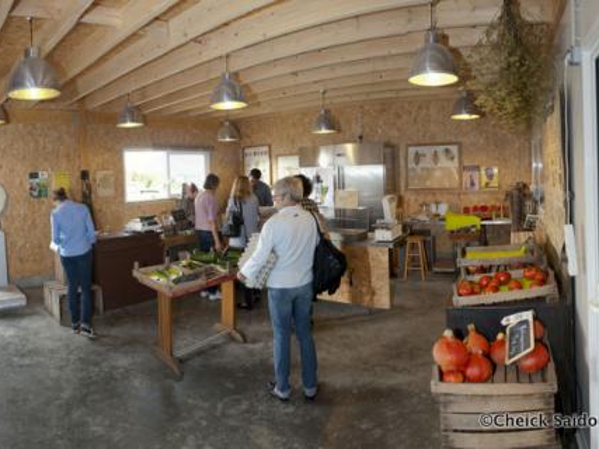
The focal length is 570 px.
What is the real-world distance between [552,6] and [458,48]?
5.18 feet

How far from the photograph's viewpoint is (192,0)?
4.99m

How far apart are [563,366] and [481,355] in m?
1.01

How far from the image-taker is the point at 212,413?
4.15m

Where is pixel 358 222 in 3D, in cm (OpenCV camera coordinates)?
(104, -4, 1021)

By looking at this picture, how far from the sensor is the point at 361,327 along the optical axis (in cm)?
625

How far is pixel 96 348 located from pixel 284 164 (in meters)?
6.83

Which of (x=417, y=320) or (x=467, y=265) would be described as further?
(x=417, y=320)

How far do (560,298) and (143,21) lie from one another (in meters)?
3.73

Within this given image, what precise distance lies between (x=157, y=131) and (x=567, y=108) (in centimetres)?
862

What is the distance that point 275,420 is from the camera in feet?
13.2

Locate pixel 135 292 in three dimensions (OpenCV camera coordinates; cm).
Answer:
(-215, 89, 742)

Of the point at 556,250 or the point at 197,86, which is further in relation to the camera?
the point at 197,86

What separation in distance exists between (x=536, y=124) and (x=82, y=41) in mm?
4688

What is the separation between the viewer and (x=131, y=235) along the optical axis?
24.5 ft

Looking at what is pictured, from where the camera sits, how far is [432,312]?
6868mm

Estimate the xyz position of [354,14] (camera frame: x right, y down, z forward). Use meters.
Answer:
(0.43, -1.65, 4.53)

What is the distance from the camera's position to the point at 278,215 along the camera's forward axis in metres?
4.15

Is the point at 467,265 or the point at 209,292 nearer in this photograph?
the point at 467,265

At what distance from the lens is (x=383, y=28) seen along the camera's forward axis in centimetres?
518

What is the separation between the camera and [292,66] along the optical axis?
6827 millimetres

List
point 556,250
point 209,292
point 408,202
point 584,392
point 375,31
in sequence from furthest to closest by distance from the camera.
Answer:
point 408,202
point 209,292
point 375,31
point 556,250
point 584,392

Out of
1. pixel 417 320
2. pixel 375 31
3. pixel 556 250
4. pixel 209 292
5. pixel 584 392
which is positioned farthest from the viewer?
pixel 209 292
